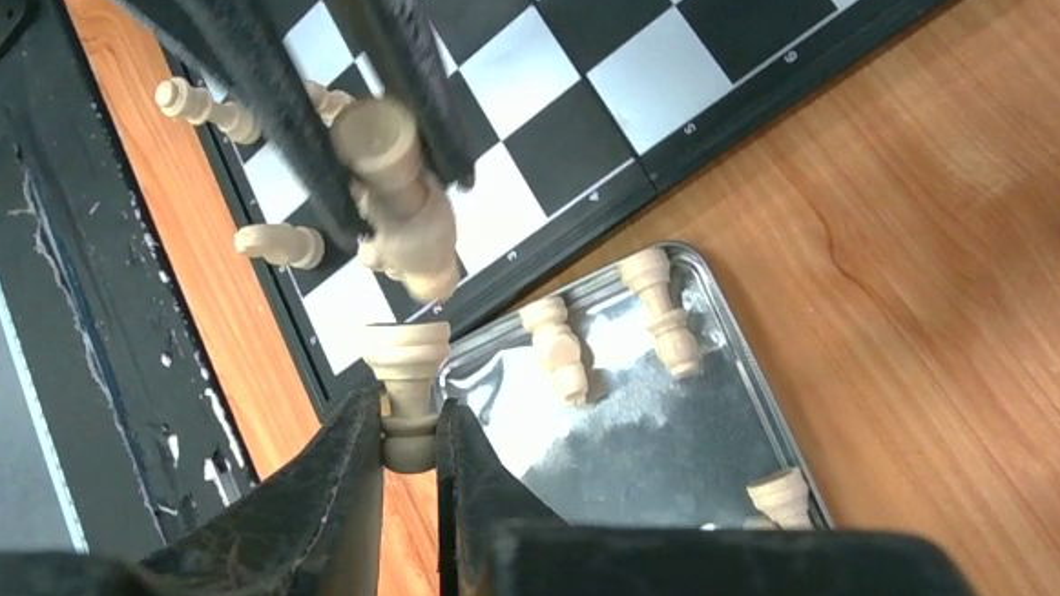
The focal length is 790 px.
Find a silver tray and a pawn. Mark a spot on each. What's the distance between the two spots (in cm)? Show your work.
Silver tray: pixel (646, 458), depth ≈ 27.0 cm
Pawn: pixel (646, 267), depth ≈ 25.9 cm
Gap across the image ≈ 6.5 cm
Depth gap = 27.0 − 25.9 = 1.1 cm
Total distance = √(gap across the image² + depth gap²) = √(6.5² + 1.1²) = 6.6 cm
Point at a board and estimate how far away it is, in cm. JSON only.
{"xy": [652, 11], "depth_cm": 25.9}
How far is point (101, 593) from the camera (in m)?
0.034
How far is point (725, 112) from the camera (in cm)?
24.5
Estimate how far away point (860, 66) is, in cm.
23.4
